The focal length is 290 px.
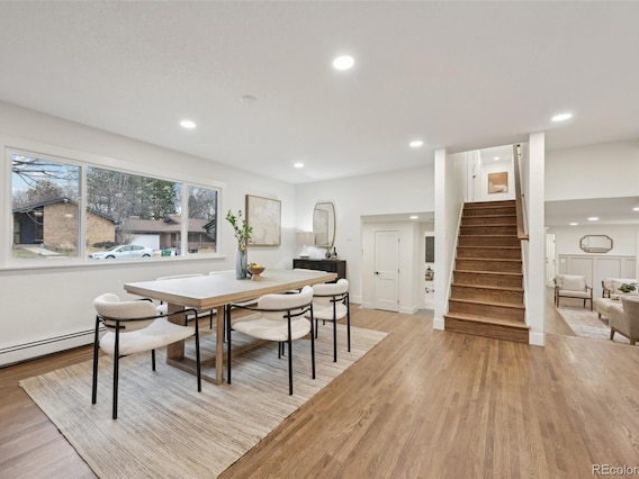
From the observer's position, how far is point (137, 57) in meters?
2.08

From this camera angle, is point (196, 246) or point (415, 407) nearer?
point (415, 407)

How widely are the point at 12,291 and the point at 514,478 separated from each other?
14.3ft

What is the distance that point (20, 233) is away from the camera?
284 centimetres

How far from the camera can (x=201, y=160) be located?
15.4ft

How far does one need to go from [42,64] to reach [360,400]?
3.66 meters

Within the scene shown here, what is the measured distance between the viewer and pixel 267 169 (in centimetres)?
540

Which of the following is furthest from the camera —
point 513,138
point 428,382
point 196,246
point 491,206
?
point 491,206

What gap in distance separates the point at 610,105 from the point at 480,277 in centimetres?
263

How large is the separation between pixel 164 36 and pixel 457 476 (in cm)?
320

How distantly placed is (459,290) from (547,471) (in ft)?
10.6

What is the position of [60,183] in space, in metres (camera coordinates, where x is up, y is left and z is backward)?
(0.64, 3.00, -3.14)

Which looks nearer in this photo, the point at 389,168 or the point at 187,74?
the point at 187,74

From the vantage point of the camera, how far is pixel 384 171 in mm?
5666

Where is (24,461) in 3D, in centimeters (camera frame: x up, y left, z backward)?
(-127, 169, -155)

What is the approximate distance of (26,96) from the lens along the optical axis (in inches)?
101

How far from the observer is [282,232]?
6.44m

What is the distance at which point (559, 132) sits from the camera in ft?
12.2

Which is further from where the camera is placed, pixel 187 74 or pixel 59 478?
pixel 187 74

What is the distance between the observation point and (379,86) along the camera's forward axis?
2.54 meters

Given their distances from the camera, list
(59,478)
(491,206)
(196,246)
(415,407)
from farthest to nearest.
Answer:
(491,206) → (196,246) → (415,407) → (59,478)

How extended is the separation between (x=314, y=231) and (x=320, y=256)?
603 millimetres

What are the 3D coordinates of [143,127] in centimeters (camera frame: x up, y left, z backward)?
(137, 216, -338)
